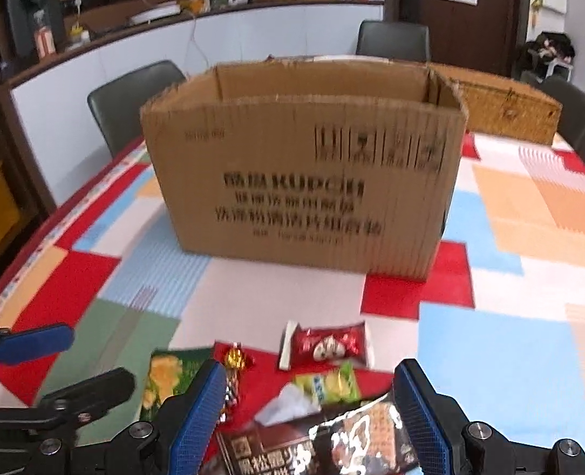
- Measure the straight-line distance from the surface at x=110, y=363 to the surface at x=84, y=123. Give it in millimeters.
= 1052
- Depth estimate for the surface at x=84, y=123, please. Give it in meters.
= 0.950
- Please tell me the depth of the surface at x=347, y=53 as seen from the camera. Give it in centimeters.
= 178.8
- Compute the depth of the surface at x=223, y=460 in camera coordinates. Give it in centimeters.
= 15.3
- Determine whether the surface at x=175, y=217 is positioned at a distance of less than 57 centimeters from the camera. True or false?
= True
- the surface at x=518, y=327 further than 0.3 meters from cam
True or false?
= False
